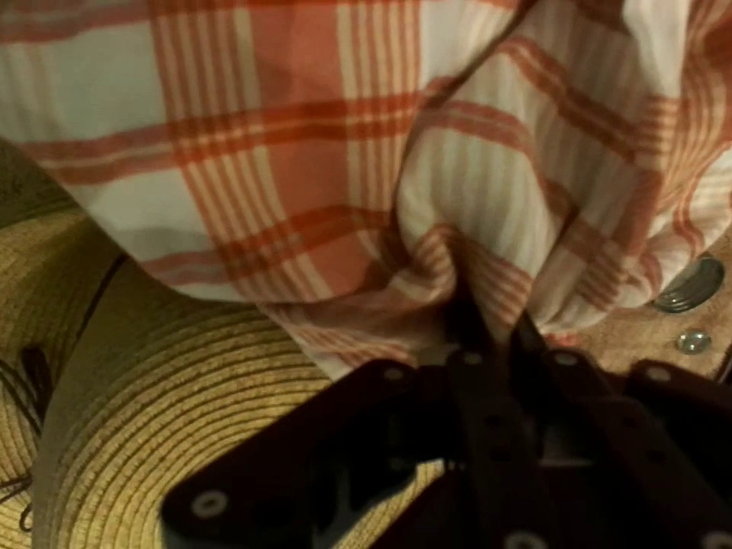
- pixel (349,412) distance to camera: 0.11m
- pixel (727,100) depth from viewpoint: 0.16m
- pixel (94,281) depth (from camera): 0.24m
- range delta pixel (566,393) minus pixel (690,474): 0.03m
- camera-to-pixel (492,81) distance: 0.14m
